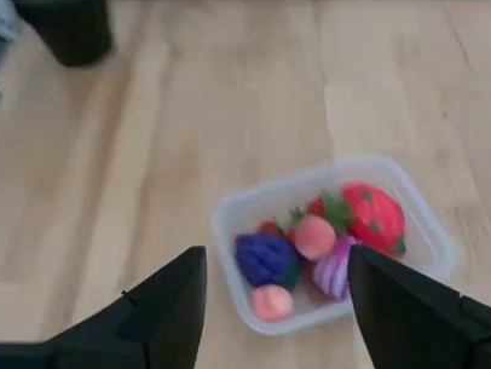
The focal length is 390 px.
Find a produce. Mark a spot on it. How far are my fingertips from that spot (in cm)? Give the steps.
Where the fingertips would meet: pixel (276, 261), depth ≈ 10.9 cm
Produce: pixel (316, 247), depth ≈ 29.4 cm
Ahead = object depth − fingertip depth = 29.4 − 10.9 = 18.5 cm
Right of the fingertips ≈ 4.8 cm
Down from the fingertips ≈ 2.1 cm
Distance = √(ahead² + right² + down²) = √(18.5² + 4.8² + 2.1²) = 19.2 cm
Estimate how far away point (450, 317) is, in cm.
6.5
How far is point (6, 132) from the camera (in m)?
0.438
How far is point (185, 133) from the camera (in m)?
0.428
